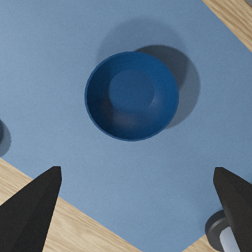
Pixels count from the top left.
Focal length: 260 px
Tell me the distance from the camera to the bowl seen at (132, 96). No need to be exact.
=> 0.37 m
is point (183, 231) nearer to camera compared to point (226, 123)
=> no
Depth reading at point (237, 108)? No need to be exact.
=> 0.38 m
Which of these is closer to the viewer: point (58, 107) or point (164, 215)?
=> point (58, 107)
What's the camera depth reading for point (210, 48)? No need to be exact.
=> 0.35 m
